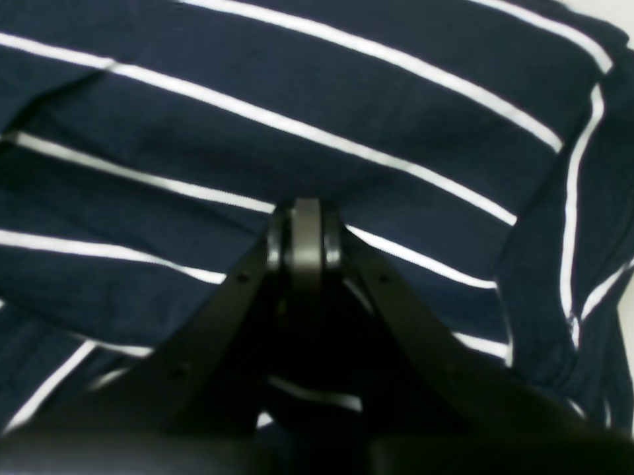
- What's the distance to point 440,365 from the camera position? Use cm.
- 5.9 cm
- From where this photo was taken, how far away is point 164,360? Use cm.
- 6.0 cm
- Checking: how far is point 436,366 from my camera right now? Use cm.
- 5.9 cm
- What's the depth to point 419,326? Use cm.
- 6.8 cm
- Estimate the camera's range to point 387,293. Use cm.
- 7.7 cm
- I'd like to know the distance between point 419,326 and point 440,365. Use cm.
- 1.0 cm
- I'm wondering how far point 424,342 is from point 164,360. Use cm.
- 4.5 cm
